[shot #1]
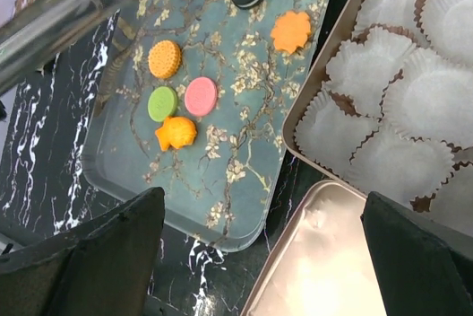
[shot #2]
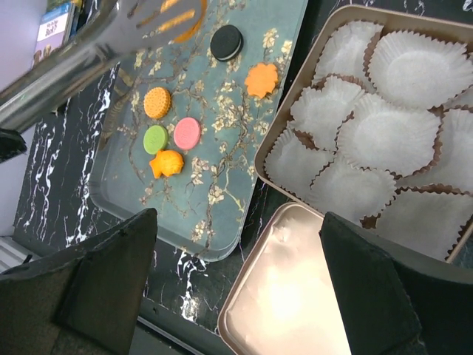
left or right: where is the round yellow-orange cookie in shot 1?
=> Left.
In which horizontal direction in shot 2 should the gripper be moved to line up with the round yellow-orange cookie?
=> Left.
